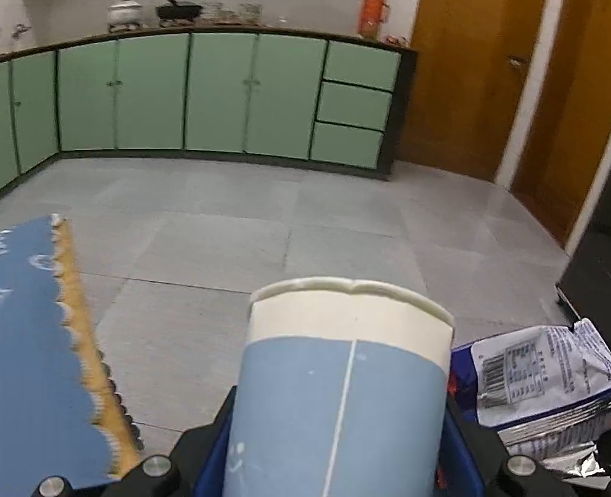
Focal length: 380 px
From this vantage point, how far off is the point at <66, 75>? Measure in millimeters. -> Roughly 1850 mm from the viewpoint.
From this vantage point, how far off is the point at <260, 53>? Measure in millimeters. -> Roughly 1812 mm from the viewpoint.
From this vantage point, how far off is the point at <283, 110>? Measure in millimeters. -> Roughly 1971 mm from the viewpoint.
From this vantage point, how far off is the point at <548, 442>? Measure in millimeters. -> Roughly 126 mm from the viewpoint.
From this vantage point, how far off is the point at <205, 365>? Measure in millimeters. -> Roughly 854 mm from the viewpoint.
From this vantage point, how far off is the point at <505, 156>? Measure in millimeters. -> Roughly 2521 mm from the viewpoint.
